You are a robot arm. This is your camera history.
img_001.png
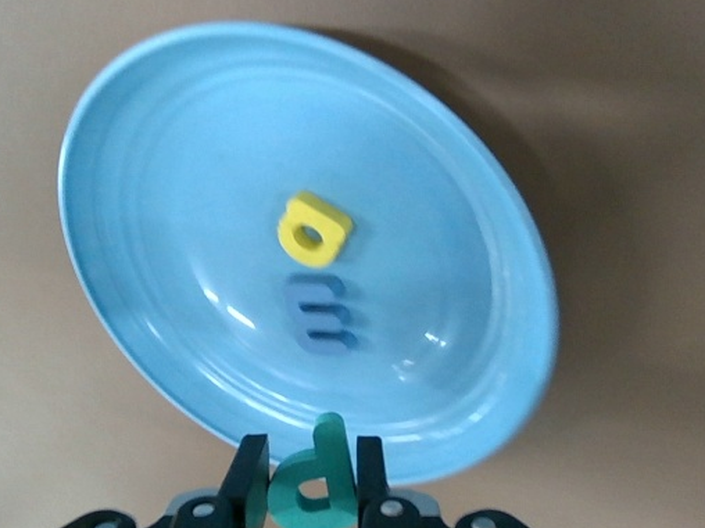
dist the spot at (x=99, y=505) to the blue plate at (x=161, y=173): 32 centimetres
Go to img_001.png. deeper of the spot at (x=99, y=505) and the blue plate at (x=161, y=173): The spot at (x=99, y=505)
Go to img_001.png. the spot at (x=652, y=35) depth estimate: 14 centimetres
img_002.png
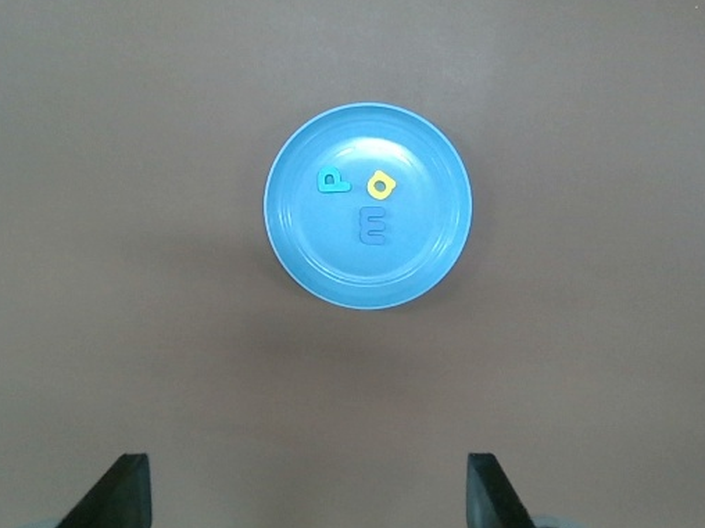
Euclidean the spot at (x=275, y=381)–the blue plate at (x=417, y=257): 20 centimetres
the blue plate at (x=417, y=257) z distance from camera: 54 centimetres
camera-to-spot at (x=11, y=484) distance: 60 centimetres
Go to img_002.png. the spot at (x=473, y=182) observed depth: 53 centimetres
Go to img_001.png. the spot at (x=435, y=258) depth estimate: 19 centimetres
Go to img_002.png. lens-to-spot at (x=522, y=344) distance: 56 centimetres
